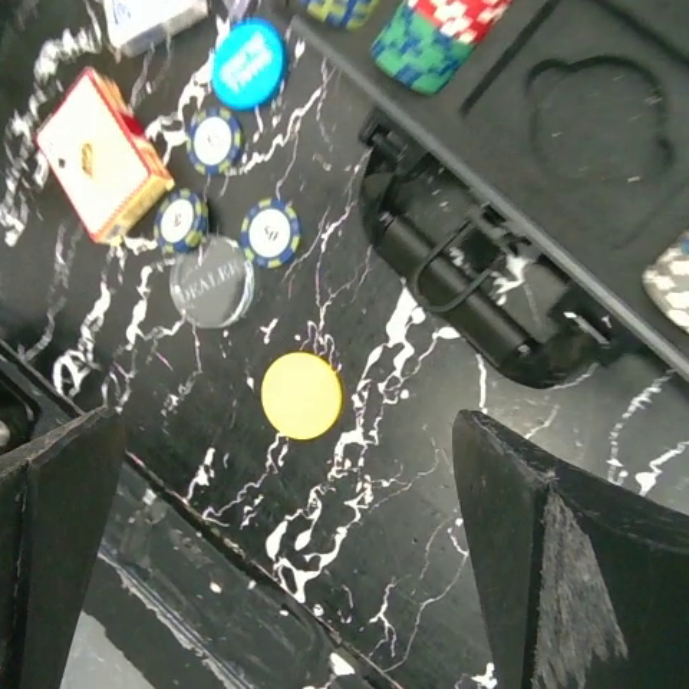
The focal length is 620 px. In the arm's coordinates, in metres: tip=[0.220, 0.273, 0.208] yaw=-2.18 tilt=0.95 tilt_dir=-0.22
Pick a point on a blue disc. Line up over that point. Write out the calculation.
Blue disc: at (249, 56)
Where the gripper would land: (471, 378)
Error right in the picture: about -0.127 m
Error up in the picture: about 0.187 m
Picture right, in the arm's axes = (cos(yaw), sin(yaw)) = (cos(-2.18), sin(-2.18)) = (-0.572, -0.820)
Picture up, in the arm's axes = (-sin(yaw), cos(yaw)) = (0.820, -0.572)
Move = error right * picture right + error up * picture up = -0.127 * (-0.572, -0.820) + 0.187 * (0.820, -0.572) = (0.226, -0.003) m
New position = tip + move = (0.220, 0.273) + (0.226, -0.003) = (0.446, 0.270) m
Length of the move = sqrt(0.226^2 + (-0.003)^2) = 0.226 m
Lined up to begin with (within 0.02 m)? 0.226 >= 0.02, so no
